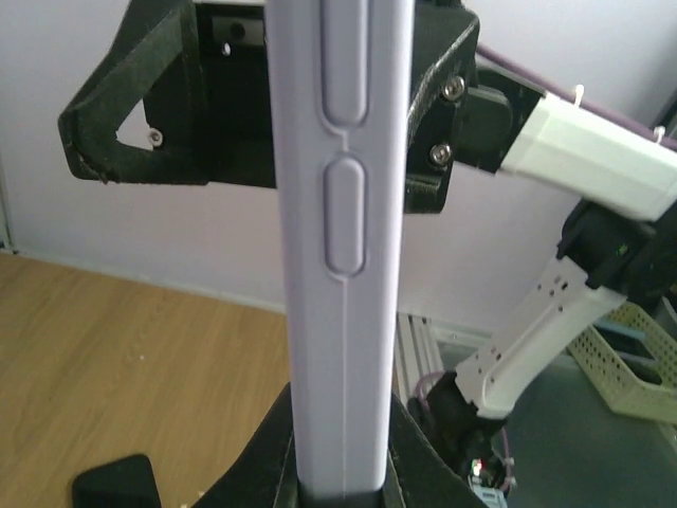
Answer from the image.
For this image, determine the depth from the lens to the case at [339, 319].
It's about 4.4 cm away.

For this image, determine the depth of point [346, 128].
It's about 3.7 cm away.

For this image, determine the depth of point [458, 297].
It's about 80.8 cm away.

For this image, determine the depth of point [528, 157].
It's about 27.6 cm away.

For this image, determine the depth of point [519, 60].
It's about 57.8 cm away.

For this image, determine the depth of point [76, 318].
It's about 61.5 cm away.

